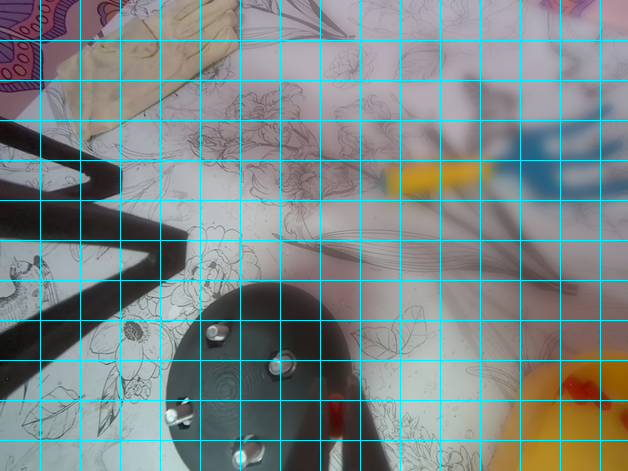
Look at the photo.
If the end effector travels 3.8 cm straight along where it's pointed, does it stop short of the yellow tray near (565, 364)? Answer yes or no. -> yes
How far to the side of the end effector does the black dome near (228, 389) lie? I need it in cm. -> left by 5.4 cm
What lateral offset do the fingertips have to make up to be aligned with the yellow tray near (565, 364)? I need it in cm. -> right by 14.2 cm
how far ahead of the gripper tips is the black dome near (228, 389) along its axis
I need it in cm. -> 3.8 cm
